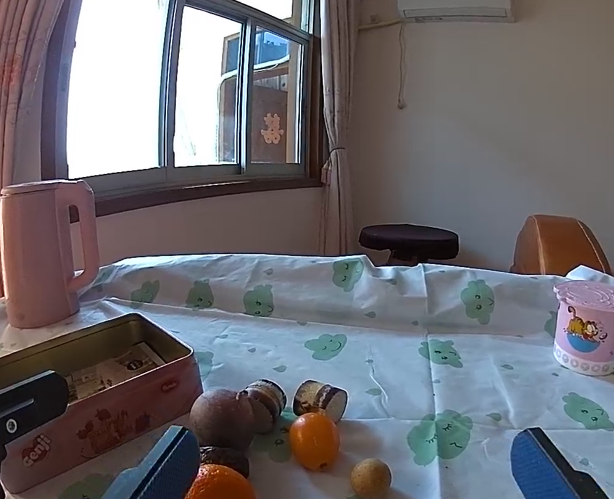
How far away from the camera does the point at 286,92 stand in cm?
237.9

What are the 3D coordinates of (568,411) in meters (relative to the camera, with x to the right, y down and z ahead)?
(0.230, 0.135, 0.253)

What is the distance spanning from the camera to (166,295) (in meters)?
0.539

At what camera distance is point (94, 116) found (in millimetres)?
1279

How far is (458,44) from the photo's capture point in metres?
2.212

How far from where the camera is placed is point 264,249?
215.1 cm

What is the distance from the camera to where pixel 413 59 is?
2.403 metres

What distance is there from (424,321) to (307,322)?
0.486 ft

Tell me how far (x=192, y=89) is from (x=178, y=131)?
0.789 ft

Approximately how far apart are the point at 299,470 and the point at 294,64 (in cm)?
256.3

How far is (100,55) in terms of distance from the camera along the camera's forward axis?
123.6 centimetres

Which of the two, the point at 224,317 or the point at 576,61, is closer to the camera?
the point at 224,317

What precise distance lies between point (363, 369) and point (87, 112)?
1460 millimetres

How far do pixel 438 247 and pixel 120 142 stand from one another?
5.603ft

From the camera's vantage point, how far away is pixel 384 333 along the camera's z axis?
43.5 centimetres

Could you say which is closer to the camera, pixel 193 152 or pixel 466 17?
pixel 193 152

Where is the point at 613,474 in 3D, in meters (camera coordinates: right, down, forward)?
(0.219, 0.152, 0.168)

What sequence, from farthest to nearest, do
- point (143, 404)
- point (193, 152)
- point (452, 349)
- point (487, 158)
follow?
point (487, 158)
point (193, 152)
point (452, 349)
point (143, 404)

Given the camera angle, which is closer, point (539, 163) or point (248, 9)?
point (248, 9)

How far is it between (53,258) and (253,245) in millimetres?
1567

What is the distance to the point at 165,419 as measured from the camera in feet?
0.893

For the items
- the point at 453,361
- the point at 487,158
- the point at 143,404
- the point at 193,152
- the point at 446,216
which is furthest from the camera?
the point at 446,216

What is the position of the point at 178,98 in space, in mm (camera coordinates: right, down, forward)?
(-617, -734, 1641)
